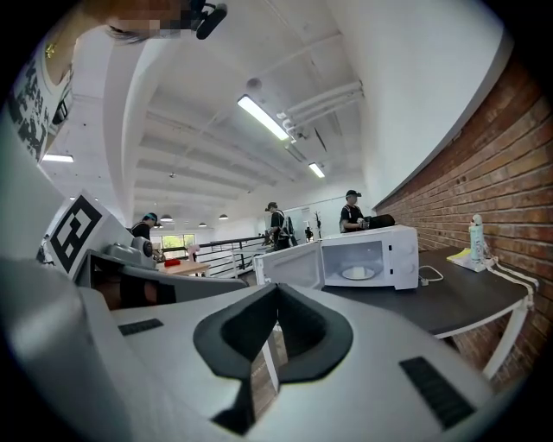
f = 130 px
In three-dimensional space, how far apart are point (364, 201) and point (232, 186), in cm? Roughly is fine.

Approximately 499 cm.

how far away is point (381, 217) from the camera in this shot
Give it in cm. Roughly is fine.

Approximately 144 cm.

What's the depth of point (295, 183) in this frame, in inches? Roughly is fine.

Approximately 219 in.

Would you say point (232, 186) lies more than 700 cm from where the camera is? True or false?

False.

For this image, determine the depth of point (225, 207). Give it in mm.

Approximately 5866 mm.

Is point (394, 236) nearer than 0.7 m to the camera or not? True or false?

True.

